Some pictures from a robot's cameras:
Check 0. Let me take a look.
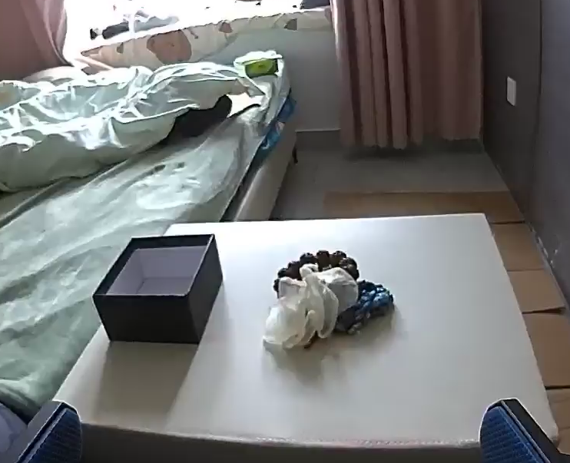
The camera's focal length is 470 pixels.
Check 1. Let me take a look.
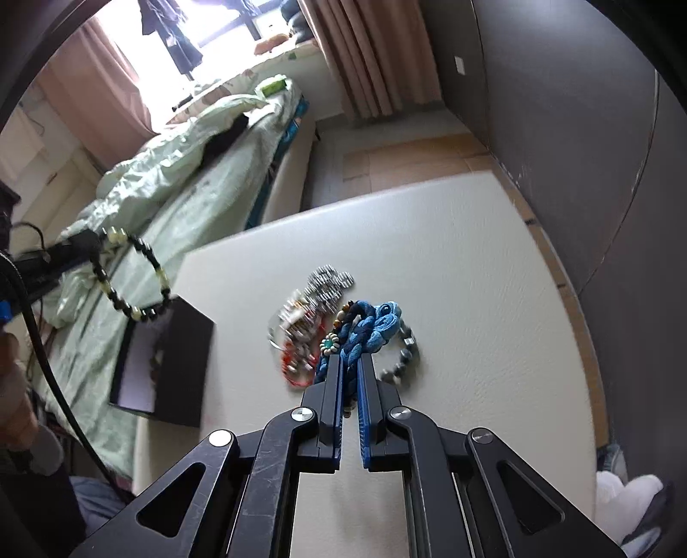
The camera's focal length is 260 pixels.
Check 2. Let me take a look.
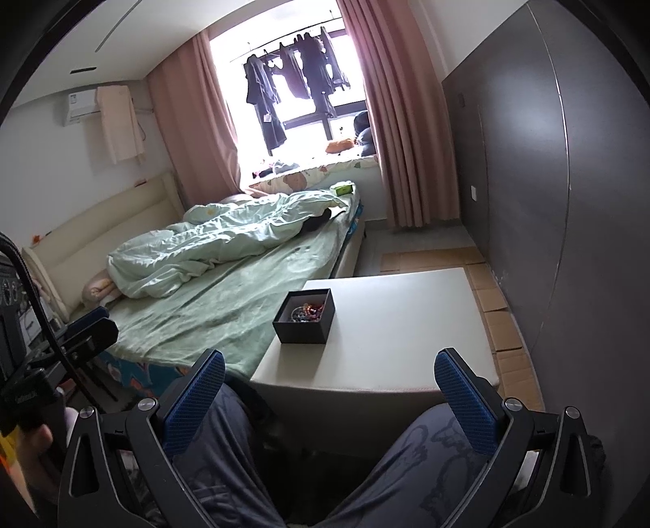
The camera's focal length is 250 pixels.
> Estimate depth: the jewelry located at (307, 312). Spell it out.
Fifty-three centimetres.
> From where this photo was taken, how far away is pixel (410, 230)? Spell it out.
One hundred ninety-six centimetres.
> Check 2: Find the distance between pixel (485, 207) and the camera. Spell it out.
One hundred eighteen centimetres.
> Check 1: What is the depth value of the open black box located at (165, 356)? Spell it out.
Eighteen centimetres.
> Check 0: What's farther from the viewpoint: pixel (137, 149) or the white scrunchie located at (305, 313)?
Pixel (137, 149).
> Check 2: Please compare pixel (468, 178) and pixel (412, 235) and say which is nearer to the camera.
Pixel (468, 178).
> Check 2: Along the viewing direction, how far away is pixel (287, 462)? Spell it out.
Sixty-one centimetres.
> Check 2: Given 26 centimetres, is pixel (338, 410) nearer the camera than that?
No.
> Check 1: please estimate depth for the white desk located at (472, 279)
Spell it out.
Nineteen centimetres.
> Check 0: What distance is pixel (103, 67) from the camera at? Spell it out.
One hundred ninety-five centimetres.
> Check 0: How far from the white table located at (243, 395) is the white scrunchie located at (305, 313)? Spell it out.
Nine centimetres.
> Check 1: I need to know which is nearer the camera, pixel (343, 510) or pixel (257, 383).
Pixel (343, 510).
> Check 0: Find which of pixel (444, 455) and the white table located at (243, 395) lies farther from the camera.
The white table located at (243, 395).
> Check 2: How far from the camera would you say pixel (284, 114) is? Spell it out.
Two hundred forty-eight centimetres.
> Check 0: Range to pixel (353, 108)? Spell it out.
One hundred eighty-nine centimetres.
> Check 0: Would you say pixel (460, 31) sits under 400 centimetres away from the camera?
Yes.
